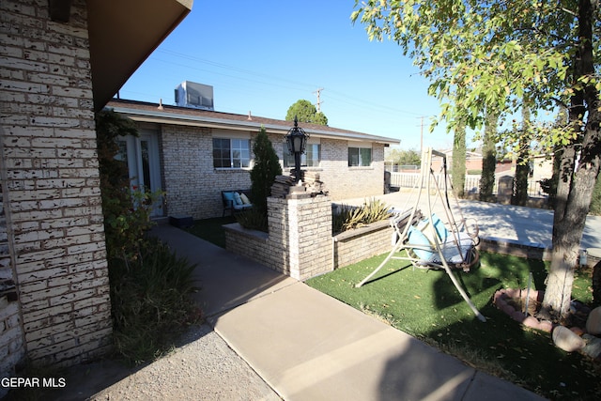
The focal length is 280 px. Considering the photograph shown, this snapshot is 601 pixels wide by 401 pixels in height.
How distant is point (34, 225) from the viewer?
7.18ft

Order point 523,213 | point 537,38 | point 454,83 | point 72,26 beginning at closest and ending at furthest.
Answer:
point 72,26
point 454,83
point 537,38
point 523,213

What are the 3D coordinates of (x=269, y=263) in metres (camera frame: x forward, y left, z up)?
(4.78, 0.51, -1.06)

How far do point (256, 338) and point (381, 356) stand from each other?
1.22 metres

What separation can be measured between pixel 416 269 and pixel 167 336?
3958 millimetres

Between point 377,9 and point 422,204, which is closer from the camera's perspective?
point 377,9

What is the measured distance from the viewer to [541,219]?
9.41m

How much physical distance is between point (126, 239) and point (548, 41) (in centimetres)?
563

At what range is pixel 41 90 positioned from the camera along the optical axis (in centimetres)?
218

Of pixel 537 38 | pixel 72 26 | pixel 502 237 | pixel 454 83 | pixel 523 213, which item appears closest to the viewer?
pixel 72 26

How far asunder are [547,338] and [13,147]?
5.07 metres

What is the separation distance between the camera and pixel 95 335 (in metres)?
2.52

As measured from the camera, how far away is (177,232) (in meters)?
7.44

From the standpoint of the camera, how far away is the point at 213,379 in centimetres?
233

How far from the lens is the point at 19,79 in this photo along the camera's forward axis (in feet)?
6.88

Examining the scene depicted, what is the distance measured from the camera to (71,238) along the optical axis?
7.70 ft

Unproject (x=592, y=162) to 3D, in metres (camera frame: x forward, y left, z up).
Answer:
(2.94, -3.01, 0.39)

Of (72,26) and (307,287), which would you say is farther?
(307,287)

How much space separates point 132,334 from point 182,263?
124cm

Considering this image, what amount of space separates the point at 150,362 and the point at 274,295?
5.39 ft

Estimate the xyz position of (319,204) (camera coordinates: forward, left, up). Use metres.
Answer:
(4.42, -0.30, -0.06)

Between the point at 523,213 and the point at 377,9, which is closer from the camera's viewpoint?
the point at 377,9

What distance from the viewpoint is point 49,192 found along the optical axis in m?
2.23
